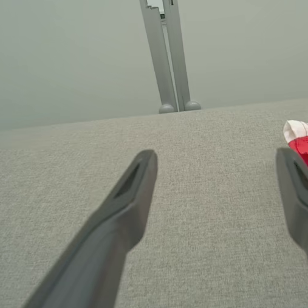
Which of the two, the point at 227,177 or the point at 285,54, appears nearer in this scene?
the point at 227,177

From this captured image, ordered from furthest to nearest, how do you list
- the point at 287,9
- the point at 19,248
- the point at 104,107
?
the point at 104,107
the point at 287,9
the point at 19,248

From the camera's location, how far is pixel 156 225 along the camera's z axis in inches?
10.59

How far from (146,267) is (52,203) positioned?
130 millimetres

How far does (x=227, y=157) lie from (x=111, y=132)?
17.5 centimetres

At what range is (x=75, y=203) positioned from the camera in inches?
12.32

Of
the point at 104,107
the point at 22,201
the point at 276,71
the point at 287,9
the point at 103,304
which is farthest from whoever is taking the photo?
the point at 104,107

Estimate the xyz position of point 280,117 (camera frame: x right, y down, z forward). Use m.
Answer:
(0.169, -0.049, 0.380)

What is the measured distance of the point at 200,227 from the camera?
25.8cm

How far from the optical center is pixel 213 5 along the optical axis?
0.615m

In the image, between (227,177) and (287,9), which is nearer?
(227,177)

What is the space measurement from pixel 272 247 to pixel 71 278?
0.199 m

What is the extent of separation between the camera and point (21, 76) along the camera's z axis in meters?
0.767

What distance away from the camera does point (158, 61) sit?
0.705 metres

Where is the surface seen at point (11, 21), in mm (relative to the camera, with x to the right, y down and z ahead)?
(-312, -293, 693)

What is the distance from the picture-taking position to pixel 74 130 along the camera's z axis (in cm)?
45.9

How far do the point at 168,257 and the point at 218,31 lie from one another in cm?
55.4

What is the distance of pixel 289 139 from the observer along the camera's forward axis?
0.260 meters

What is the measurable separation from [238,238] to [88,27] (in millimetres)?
600

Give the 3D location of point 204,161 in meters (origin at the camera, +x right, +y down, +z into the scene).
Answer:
(0.057, 0.008, 0.329)

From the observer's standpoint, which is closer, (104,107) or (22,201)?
(22,201)

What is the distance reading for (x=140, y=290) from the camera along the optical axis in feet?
0.742

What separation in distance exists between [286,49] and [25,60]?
612mm
